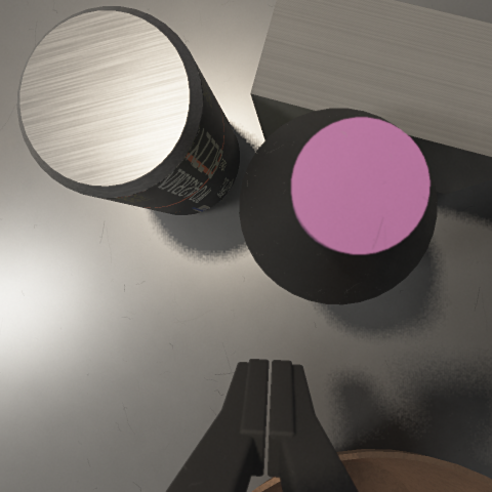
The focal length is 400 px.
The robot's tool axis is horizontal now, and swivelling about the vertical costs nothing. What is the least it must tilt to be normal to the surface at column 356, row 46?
About 90 degrees.
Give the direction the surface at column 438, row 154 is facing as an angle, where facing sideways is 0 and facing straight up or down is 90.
About 0 degrees.
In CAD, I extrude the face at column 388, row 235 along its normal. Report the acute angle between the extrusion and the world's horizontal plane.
About 90 degrees.
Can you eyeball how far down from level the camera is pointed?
About 83 degrees.
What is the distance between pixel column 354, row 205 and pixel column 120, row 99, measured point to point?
About 4.2 inches.
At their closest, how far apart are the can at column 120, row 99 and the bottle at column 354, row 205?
About 1.0 inches.
